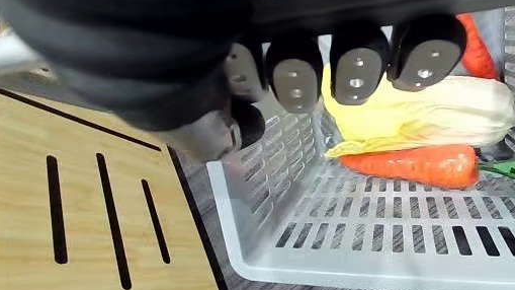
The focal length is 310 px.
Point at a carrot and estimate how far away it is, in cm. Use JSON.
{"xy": [411, 165], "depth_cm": 30.5}
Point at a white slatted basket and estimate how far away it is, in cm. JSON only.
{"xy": [406, 254], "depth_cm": 23.3}
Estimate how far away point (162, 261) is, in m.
0.70
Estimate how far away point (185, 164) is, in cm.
97.0
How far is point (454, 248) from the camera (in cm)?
22.9
